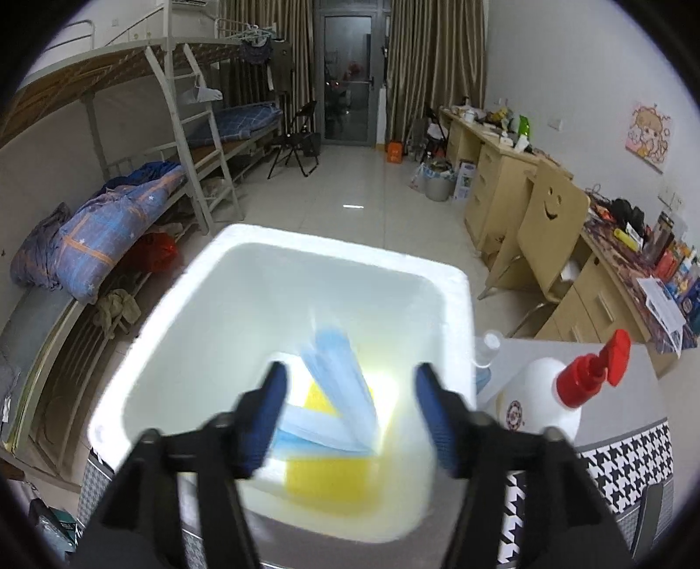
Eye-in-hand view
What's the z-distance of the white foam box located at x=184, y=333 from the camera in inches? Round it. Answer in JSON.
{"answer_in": 6}

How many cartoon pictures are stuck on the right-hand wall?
Just one

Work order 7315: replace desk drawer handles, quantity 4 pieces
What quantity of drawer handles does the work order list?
4 pieces

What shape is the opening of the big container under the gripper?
It is roughly rectangular with rounded corners.

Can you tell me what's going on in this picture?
A gripper is held over a white foam box with blurry blue and yellow items inside, in a dorm-like room with bunk beds along the left and desks along the right.

